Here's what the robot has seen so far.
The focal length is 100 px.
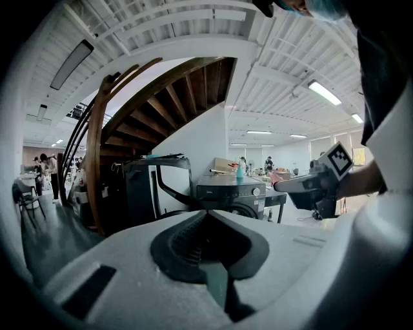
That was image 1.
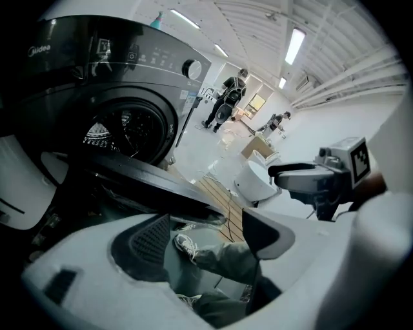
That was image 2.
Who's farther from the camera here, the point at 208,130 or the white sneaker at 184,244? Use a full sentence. Given the point at 208,130 and the white sneaker at 184,244, the farther one from the lens is the point at 208,130.
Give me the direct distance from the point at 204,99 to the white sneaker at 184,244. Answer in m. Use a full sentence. In the real scene, the point at 204,99 and the white sneaker at 184,244 are separated by 3.13 meters, point to point.
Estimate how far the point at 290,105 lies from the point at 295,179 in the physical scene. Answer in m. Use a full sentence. As the crow flies, the point at 295,179 to the point at 290,105 is 5.96 meters.
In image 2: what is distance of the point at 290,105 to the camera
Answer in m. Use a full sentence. The photo places the point at 290,105 at a depth of 3.50 meters.
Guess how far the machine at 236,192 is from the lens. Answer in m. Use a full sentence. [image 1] The machine at 236,192 is at a depth of 0.75 meters.
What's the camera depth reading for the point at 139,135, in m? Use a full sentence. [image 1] Looking through the camera, the point at 139,135 is about 1.45 meters away.
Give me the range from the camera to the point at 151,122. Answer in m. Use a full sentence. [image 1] Looking through the camera, the point at 151,122 is about 1.43 meters away.
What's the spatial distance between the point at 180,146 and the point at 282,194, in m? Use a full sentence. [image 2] The actual distance between the point at 180,146 and the point at 282,194 is close to 1.74 meters.
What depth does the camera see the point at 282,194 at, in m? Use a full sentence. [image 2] From the look of it, the point at 282,194 is 1.17 meters from the camera.
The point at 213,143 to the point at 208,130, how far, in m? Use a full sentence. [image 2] Taking depth into account, the point at 213,143 and the point at 208,130 are 0.55 meters apart.
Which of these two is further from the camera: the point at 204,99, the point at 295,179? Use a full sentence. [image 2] Between the point at 204,99 and the point at 295,179, the greater distance from the camera belongs to the point at 204,99.
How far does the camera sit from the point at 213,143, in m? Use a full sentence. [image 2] The scene depth at the point at 213,143 is 2.14 meters.
